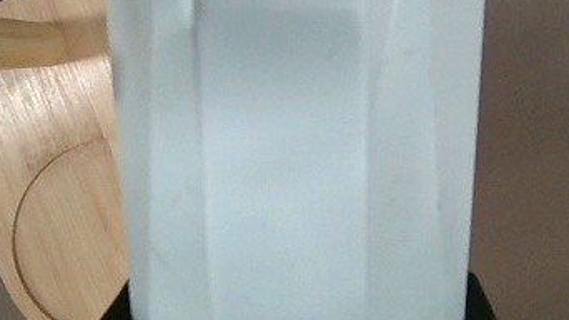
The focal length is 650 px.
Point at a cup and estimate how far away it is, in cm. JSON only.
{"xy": [298, 170], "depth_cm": 8.9}
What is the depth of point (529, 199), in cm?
40.7
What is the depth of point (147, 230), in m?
0.104
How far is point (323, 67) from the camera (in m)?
0.085
